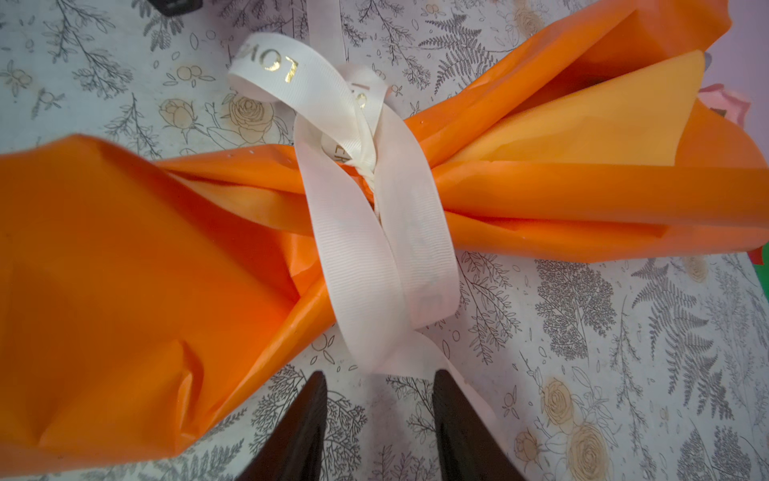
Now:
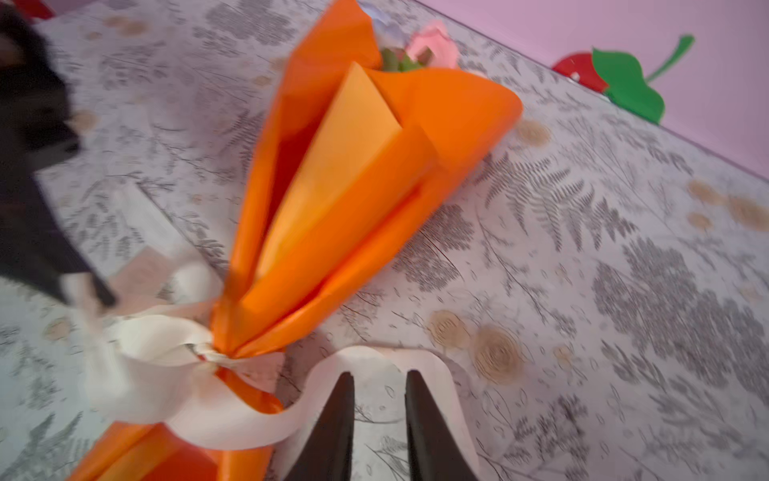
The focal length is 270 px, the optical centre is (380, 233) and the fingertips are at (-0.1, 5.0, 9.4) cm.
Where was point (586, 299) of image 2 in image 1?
[672, 455]
